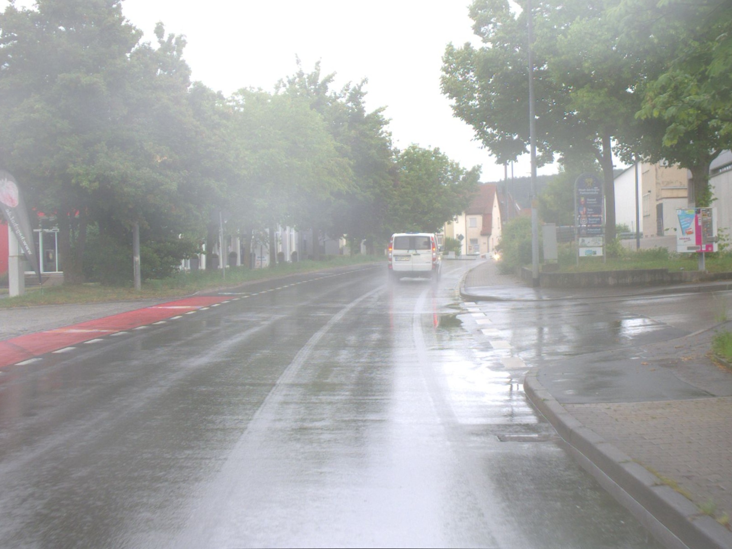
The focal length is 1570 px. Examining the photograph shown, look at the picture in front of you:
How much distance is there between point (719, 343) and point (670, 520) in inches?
454

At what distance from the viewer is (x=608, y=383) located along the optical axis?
50.8ft

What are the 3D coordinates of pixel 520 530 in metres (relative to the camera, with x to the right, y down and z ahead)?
(0.83, 1.37, 8.47)

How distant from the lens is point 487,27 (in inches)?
1711

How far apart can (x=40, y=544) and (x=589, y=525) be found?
2.96 meters

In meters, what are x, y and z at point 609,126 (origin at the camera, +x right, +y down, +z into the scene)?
(6.66, -4.02, 42.92)

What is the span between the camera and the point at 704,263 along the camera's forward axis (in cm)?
3742

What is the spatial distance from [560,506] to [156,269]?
41527 millimetres

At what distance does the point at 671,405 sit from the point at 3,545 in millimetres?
7062

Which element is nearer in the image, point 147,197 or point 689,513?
point 689,513

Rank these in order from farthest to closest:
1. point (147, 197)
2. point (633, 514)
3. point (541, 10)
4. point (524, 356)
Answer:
point (541, 10)
point (147, 197)
point (524, 356)
point (633, 514)

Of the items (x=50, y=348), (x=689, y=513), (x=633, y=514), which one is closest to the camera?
(x=689, y=513)

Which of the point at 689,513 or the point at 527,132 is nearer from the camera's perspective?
the point at 689,513

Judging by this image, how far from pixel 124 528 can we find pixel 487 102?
36.3 m

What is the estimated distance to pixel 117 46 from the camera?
42594mm

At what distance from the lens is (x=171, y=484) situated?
32.8 feet

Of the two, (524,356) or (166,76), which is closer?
(524,356)

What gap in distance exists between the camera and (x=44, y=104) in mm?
40283

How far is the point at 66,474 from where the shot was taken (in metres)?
10.4

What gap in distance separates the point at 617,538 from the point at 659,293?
88.8 feet

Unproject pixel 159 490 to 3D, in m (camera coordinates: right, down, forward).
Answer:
(-1.28, 1.34, 9.75)

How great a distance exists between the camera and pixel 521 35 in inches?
1673

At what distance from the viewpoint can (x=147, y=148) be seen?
4177 cm
